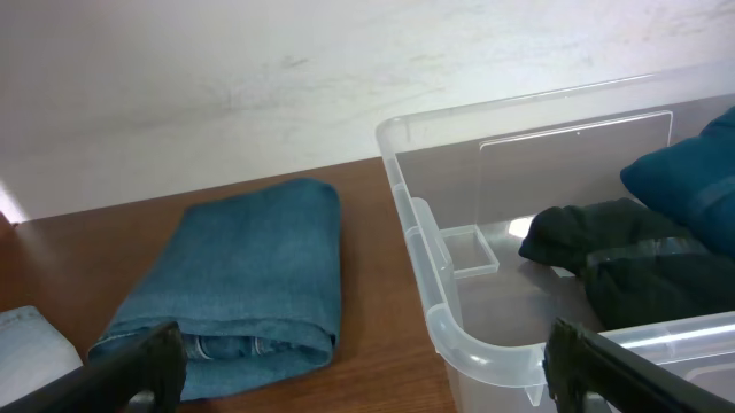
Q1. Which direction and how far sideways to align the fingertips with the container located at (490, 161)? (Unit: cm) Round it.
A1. The lateral offset of the container from the gripper fingertips is 12 cm to the right.

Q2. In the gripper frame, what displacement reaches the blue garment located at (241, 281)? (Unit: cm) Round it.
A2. In the end effector's own frame, reaching the blue garment located at (241, 281) takes a move of 11 cm to the left, 12 cm down and 19 cm forward.

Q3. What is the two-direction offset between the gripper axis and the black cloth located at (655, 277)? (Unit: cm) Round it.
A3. The in-plane displacement from the gripper axis to the black cloth located at (655, 277) amounts to 20 cm to the right and 9 cm down.

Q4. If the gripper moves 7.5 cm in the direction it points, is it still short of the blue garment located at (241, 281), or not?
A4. yes

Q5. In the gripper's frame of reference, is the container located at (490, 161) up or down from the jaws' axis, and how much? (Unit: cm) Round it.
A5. The gripper's vertical error to the container located at (490, 161), expressed in its own frame, is 5 cm down.

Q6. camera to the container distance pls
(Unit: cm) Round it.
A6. The container appears at a camera distance of 37 cm.

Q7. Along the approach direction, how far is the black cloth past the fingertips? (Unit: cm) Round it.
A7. Projected onto the approach axis, the distance from the fingertips to the black cloth comes to 14 cm.

